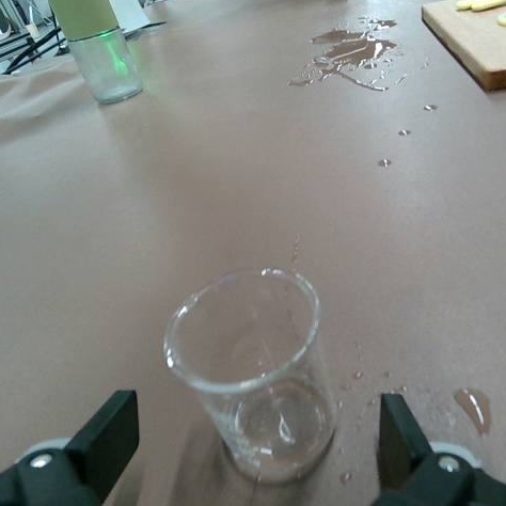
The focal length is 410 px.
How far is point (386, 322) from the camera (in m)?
0.187
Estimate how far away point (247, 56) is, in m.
0.632
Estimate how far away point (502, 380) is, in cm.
15.6
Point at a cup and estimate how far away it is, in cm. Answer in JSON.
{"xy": [240, 341], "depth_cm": 19.6}
